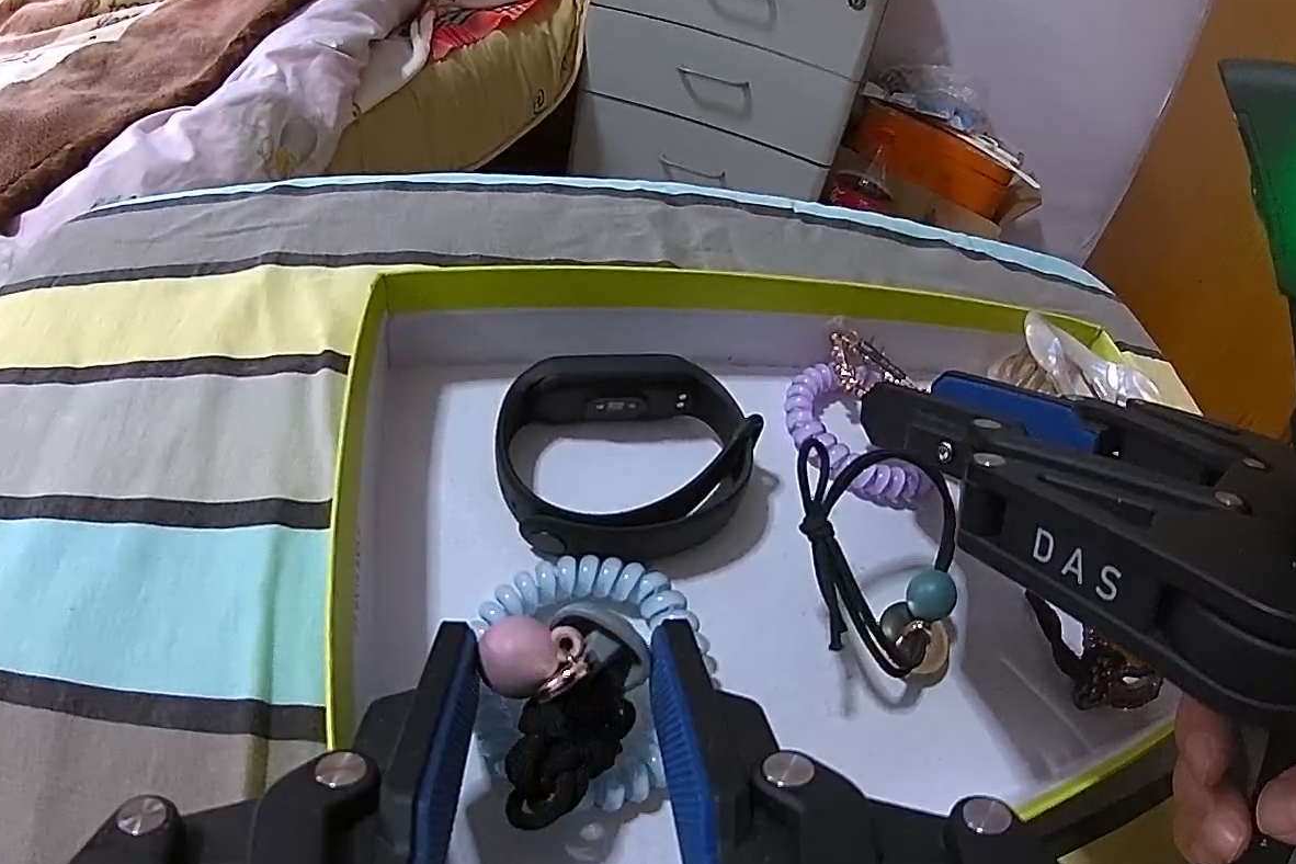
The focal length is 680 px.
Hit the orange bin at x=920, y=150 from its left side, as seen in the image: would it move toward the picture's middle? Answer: no
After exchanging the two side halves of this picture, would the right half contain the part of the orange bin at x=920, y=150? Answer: no
